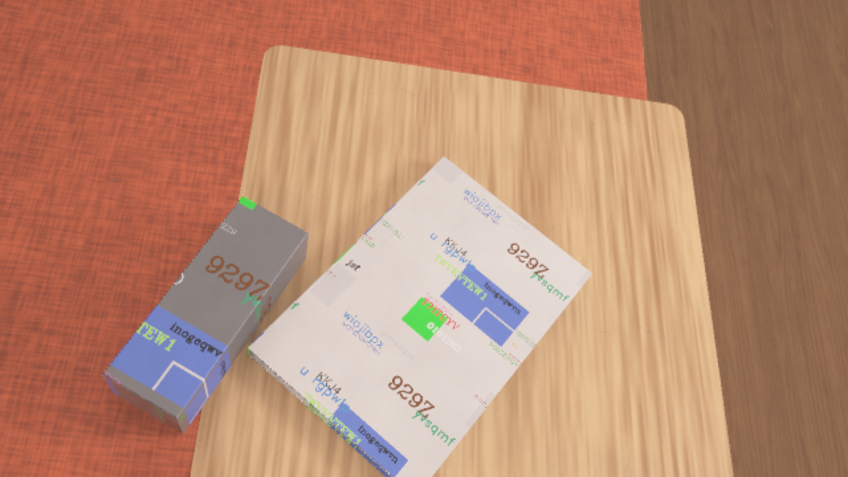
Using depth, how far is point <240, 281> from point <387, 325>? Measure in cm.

10

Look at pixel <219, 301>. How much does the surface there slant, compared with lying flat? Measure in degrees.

0

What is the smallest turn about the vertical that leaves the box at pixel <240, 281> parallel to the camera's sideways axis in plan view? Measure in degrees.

62

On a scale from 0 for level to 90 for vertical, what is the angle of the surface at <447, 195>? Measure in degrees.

0

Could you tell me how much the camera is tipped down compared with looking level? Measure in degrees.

61

